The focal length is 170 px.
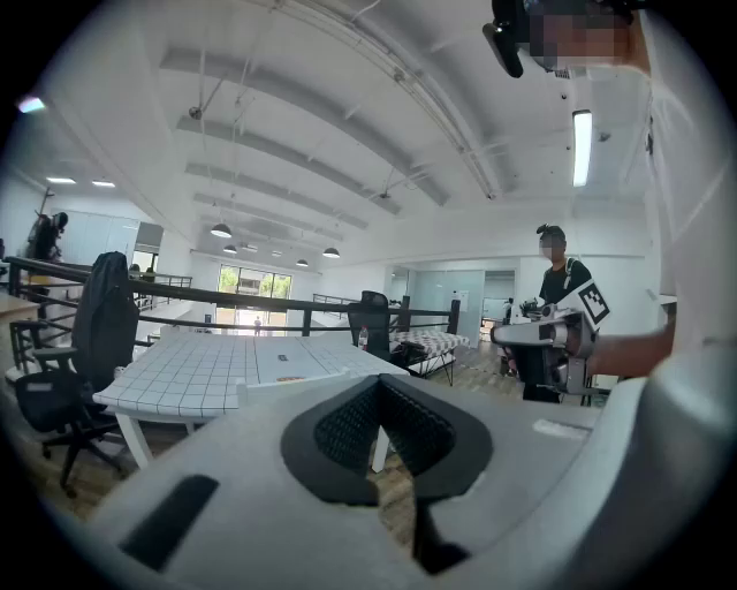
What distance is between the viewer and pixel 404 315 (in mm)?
2290

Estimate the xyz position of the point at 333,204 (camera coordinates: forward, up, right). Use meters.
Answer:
(4.668, 2.561, -1.174)

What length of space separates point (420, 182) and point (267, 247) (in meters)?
5.53

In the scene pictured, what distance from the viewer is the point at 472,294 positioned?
440.2cm

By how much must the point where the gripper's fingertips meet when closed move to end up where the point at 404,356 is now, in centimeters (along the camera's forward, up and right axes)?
(153.5, -57.6, 29.5)

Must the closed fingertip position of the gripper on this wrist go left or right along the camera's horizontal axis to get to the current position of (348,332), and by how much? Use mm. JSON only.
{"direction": "left", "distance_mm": 262}

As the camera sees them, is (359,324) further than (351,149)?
No

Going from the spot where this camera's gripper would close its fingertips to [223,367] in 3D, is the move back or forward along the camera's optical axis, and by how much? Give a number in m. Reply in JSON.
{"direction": "forward", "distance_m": 0.450}

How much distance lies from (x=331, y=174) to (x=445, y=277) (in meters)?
4.03

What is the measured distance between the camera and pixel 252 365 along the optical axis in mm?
646

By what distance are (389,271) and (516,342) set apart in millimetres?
5088

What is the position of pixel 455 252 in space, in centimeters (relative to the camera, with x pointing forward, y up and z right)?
(350.8, 86.0, 175.3)

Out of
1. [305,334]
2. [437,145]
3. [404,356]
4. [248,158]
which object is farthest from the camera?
[248,158]

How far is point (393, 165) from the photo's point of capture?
274.4 centimetres

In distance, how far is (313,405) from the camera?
0.227ft

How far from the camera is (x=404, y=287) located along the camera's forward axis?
531.7cm

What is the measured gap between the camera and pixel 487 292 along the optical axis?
4500 mm

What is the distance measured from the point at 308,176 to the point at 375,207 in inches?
77.90

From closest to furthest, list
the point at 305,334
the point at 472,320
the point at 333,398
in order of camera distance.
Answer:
the point at 333,398 < the point at 305,334 < the point at 472,320

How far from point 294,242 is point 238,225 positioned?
2052mm

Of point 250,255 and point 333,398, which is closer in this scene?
point 333,398

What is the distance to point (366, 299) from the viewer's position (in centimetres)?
165.4

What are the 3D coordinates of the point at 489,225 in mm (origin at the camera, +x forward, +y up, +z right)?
(3030, 1372, 2352)

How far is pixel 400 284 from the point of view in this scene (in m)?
5.42

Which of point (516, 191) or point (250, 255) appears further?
point (250, 255)

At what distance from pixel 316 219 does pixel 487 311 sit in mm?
5892

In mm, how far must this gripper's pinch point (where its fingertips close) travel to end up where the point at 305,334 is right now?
1466
